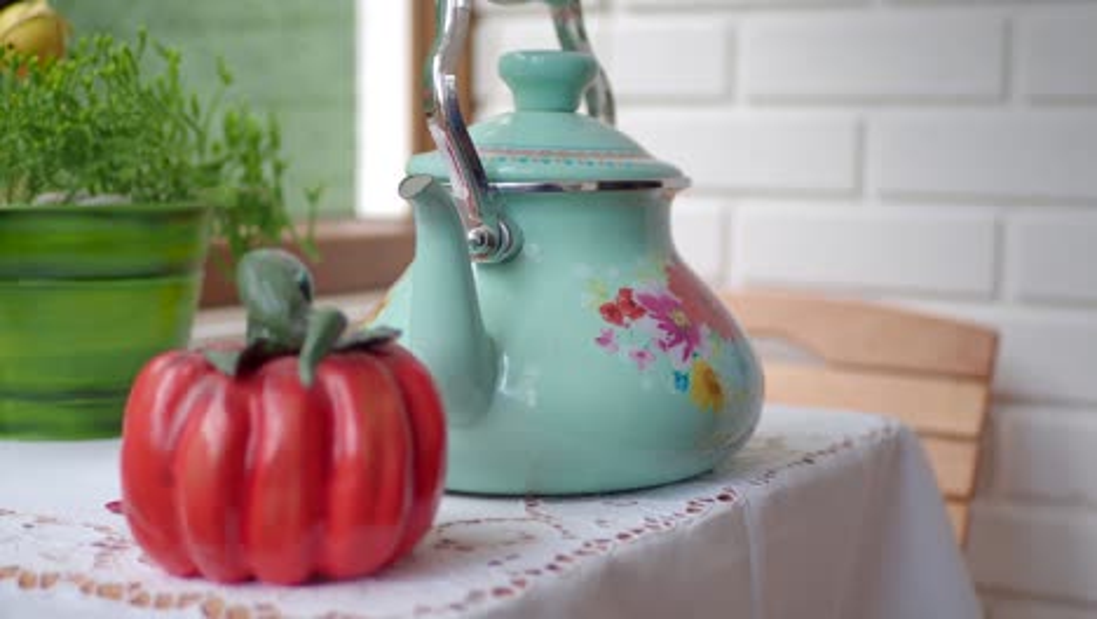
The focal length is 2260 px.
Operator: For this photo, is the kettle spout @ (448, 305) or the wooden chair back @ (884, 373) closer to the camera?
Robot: That would be the kettle spout.
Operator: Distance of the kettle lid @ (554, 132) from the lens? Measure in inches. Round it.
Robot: Approximately 41in.
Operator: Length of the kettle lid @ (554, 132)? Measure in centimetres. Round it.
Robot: Probably 13cm.
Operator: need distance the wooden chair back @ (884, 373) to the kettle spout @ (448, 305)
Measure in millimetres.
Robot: Approximately 695mm.
